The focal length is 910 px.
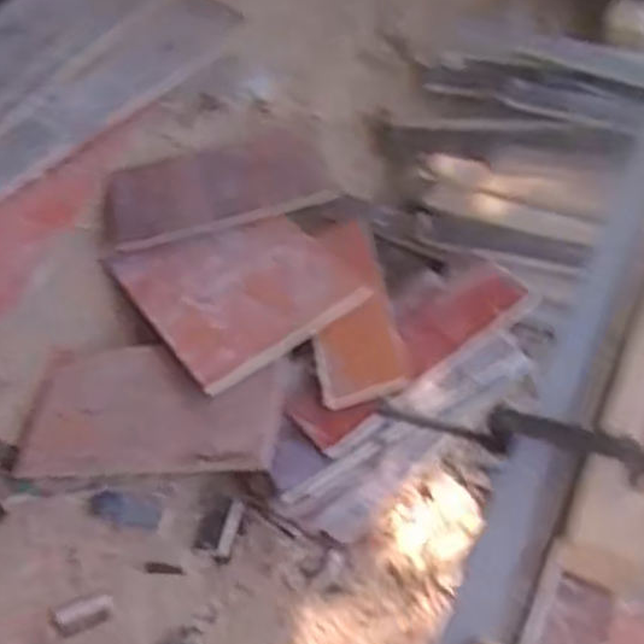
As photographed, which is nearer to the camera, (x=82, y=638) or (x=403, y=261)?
(x=82, y=638)

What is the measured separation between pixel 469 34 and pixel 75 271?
107.0 centimetres

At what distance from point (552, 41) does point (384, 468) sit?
3.506 ft

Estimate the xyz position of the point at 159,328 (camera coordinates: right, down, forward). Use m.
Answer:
(-0.310, 0.012, 1.761)

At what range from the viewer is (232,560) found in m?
1.51

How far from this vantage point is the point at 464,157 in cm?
186.8

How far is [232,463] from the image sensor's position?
153.1 cm

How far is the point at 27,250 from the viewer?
1950 millimetres

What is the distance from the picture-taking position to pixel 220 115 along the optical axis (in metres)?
2.18

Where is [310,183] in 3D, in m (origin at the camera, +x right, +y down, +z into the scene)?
(-0.024, -0.291, 1.925)

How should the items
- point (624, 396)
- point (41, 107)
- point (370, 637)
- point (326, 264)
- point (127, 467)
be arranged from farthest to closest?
point (41, 107) → point (326, 264) → point (127, 467) → point (370, 637) → point (624, 396)

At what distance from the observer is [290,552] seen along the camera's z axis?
58.95 inches

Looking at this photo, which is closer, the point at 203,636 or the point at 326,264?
the point at 203,636

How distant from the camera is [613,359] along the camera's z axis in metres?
0.72

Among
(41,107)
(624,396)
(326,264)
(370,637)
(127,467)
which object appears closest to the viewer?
(624,396)

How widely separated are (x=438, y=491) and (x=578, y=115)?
85.5 centimetres

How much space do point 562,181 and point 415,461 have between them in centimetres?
65.8

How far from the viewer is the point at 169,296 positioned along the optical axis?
1.81m

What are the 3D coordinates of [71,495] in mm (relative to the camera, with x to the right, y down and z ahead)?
(-440, 305, 1630)

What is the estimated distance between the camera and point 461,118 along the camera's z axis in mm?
1983

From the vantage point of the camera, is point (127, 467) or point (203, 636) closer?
point (203, 636)

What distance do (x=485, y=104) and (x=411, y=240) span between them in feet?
1.36

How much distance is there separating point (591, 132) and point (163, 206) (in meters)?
0.91
